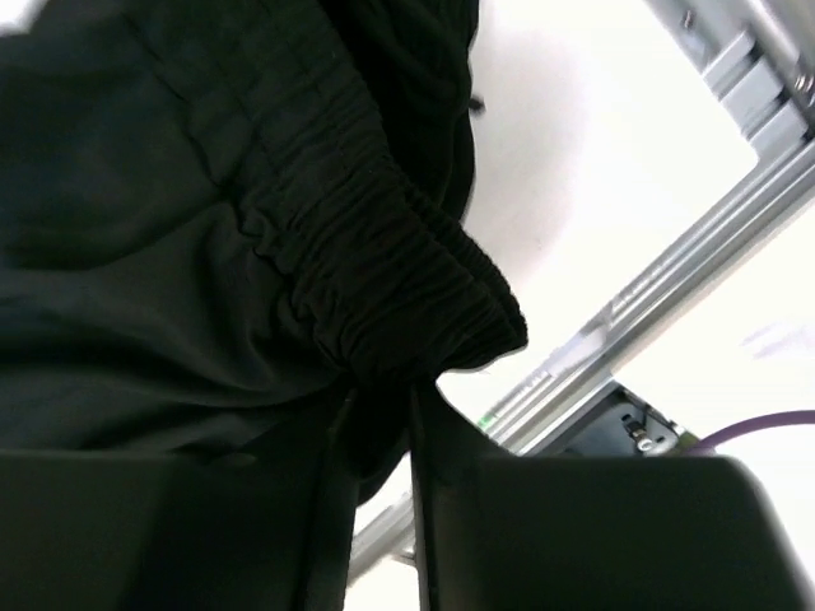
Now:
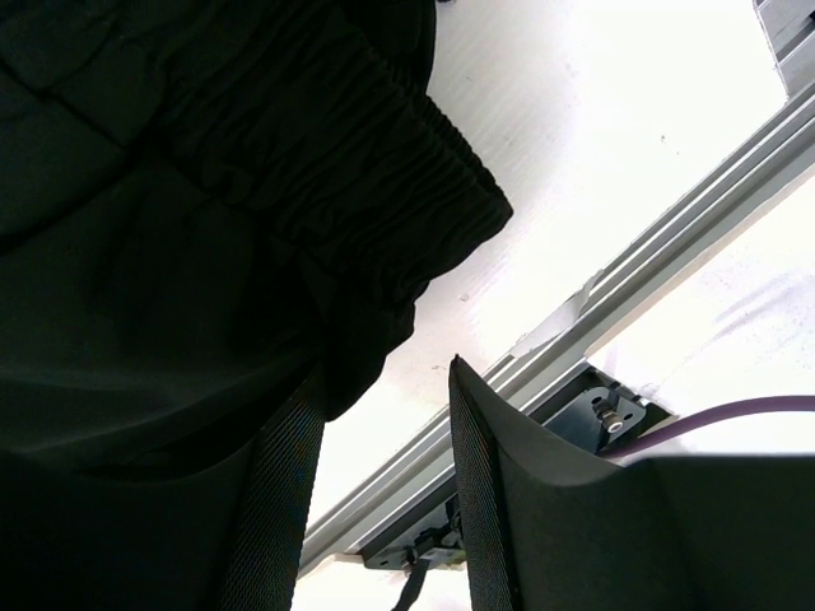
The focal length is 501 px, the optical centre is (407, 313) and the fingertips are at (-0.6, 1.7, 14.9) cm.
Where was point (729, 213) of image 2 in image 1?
[739, 247]
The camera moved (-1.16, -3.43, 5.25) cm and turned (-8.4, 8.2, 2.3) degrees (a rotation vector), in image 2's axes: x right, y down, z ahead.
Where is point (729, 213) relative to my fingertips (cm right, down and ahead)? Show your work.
In image 1: (739, 247)
Lens distortion: small
Without the rotation = (739, 247) rotated by (8.4, -8.2, -2.3) degrees = (648, 167)
Shift in x = 648 - 729 = -81 px
Pixels from centre = 648 - 407 = 241 px
Depth = (focal length * move right - pixels from centre * move ahead) / shift = (501 * (-1.16) - 241 * 5.25) / (-81) = (-581.16 - 1265.25) / (-81) = -1846.41 / (-81) = 22.8 cm
Right of the camera ~ 14.8 cm
Down from the camera ~ -4.6 cm
Offset = (right, down, depth) - fingertips = (14.8, -4.6, 22.8) - (-0.6, 1.7, 14.9) = (15.4, -6.3, 7.9) cm
Between the fingers? no
